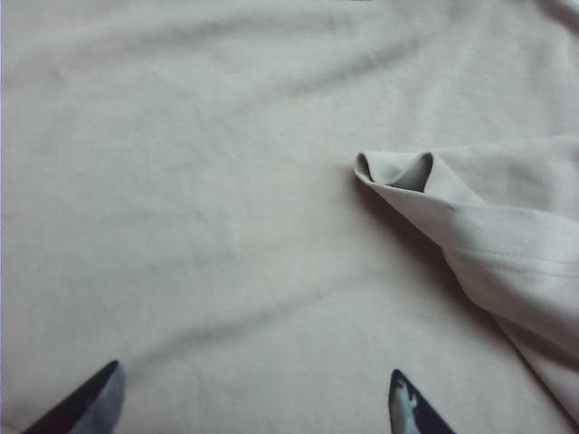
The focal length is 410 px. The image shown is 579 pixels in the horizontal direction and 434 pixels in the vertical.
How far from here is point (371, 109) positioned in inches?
8.66

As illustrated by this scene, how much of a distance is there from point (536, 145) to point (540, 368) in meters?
0.105

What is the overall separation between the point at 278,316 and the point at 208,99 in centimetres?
12.4

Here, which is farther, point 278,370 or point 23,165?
point 23,165

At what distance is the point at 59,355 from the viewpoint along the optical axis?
0.208 metres

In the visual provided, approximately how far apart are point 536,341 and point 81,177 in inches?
9.41

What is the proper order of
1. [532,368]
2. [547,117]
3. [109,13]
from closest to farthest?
[532,368]
[547,117]
[109,13]

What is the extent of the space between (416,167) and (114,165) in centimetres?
15.9

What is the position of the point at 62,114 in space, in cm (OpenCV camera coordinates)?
(-13.1, -5.7, 23.4)

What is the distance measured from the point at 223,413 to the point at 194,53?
0.191 meters

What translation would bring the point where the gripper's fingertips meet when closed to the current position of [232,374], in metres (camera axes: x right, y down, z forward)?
(-0.021, 0.040, 0.104)

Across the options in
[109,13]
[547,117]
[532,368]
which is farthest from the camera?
[109,13]

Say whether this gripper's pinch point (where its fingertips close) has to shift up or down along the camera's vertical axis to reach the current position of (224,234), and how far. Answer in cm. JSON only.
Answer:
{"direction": "up", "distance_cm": 2.7}

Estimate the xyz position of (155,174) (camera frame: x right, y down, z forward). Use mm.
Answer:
(-76, -22, 223)

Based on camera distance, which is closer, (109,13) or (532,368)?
(532,368)

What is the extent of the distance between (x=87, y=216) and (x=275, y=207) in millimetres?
102

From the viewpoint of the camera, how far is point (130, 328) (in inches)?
8.17

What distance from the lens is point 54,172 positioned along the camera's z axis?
0.749 feet

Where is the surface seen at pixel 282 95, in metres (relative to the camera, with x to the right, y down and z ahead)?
(-0.007, -0.066, 0.225)

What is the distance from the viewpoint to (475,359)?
192 mm

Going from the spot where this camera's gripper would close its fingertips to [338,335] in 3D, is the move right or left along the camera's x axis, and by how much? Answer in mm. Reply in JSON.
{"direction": "right", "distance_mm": 30}

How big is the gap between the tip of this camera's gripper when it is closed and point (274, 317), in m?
0.108

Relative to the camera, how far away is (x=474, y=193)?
0.620ft

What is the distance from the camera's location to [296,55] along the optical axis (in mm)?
228

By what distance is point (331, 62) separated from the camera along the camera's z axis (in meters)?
0.225

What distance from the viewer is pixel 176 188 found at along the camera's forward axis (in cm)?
22.0

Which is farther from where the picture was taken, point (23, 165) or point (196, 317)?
point (23, 165)
